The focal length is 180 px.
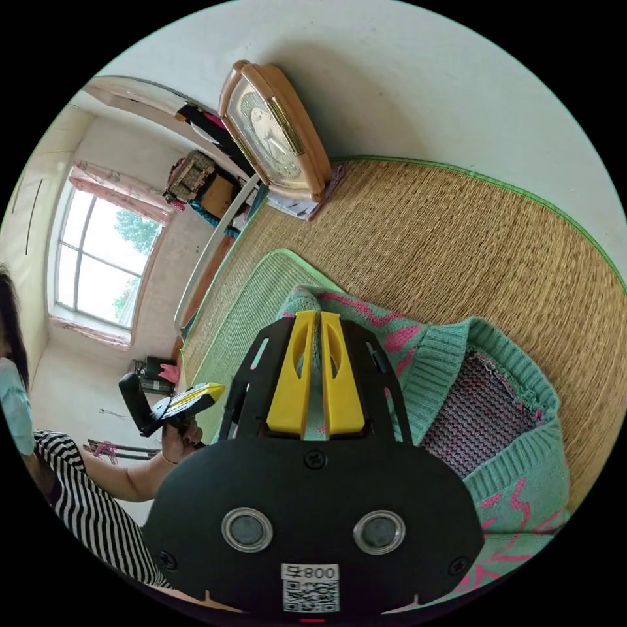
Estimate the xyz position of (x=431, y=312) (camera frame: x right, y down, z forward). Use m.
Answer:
(0.119, -0.007, 0.168)

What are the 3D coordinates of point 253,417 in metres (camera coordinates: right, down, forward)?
(-0.023, 0.037, 0.060)

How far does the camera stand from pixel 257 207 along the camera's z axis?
1.879 feet

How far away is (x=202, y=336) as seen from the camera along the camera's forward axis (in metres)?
0.58

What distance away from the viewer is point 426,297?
17.4 centimetres

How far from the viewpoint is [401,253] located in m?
0.20

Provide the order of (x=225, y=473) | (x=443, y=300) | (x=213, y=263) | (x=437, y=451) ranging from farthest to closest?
(x=213, y=263), (x=443, y=300), (x=437, y=451), (x=225, y=473)

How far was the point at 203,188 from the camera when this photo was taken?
1.30 m

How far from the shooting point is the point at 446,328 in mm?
133

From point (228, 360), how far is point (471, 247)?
494 millimetres

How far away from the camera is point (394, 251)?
209mm

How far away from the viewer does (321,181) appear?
0.28 meters

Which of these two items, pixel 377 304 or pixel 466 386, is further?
pixel 377 304

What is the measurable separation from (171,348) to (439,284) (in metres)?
3.97

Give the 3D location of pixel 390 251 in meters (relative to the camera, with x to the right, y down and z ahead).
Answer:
(0.094, -0.085, 0.212)

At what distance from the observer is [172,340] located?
276.8 cm

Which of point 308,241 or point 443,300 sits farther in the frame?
point 308,241

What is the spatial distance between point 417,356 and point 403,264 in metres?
0.11

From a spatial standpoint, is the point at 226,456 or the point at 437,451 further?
the point at 437,451

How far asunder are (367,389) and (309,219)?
36.4cm

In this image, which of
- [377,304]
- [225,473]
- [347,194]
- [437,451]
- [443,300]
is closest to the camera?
[225,473]

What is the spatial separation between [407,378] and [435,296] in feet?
0.29

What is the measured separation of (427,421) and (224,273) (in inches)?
26.61
